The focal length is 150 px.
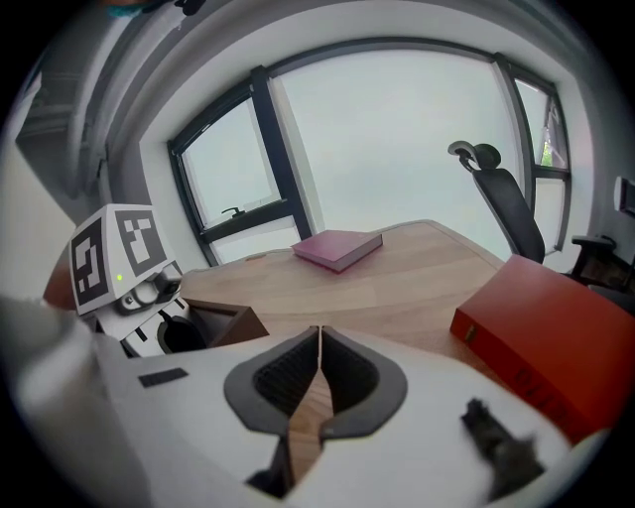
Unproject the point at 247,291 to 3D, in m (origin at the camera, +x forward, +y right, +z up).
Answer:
(0.350, -0.185, -0.095)

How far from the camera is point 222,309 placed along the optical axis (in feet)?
0.40

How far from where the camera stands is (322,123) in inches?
26.70

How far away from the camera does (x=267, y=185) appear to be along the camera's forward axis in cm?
88.1

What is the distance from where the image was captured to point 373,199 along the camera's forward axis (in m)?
0.81

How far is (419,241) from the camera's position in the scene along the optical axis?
334mm

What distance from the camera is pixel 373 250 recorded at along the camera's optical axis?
1.177 ft

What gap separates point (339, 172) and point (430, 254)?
700 millimetres

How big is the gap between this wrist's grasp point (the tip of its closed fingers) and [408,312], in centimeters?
13.9

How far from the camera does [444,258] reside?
24.1 centimetres

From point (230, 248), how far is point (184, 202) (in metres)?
0.54

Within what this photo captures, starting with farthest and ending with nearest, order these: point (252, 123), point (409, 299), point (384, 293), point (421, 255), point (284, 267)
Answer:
point (252, 123) > point (284, 267) > point (421, 255) > point (384, 293) > point (409, 299)

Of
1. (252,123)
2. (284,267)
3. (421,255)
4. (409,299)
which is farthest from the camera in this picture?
(252,123)

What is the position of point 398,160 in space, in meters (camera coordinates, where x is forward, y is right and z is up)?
(0.695, 0.427, 0.516)

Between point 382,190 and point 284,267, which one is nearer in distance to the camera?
point 284,267

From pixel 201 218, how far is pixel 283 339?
1383mm

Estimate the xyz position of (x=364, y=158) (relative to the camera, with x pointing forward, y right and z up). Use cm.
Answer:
(72.7, 24.1, 52.5)

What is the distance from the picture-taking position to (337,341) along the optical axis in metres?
0.08

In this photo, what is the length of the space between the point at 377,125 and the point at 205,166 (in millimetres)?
1180

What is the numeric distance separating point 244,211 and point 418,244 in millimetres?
1035

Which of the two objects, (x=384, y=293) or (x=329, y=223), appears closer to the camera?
(x=384, y=293)

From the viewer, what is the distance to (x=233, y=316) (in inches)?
4.54

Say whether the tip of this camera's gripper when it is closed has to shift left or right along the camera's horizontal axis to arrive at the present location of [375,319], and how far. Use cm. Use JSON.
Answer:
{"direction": "right", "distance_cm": 7.7}

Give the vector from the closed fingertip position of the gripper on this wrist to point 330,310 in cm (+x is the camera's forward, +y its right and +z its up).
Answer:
(11.3, 2.2, -3.3)

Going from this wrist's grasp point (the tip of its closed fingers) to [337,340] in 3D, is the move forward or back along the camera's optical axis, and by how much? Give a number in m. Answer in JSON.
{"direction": "back", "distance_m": 0.022}

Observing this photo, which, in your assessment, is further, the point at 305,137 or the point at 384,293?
the point at 305,137

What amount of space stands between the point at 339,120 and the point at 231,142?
70.3cm
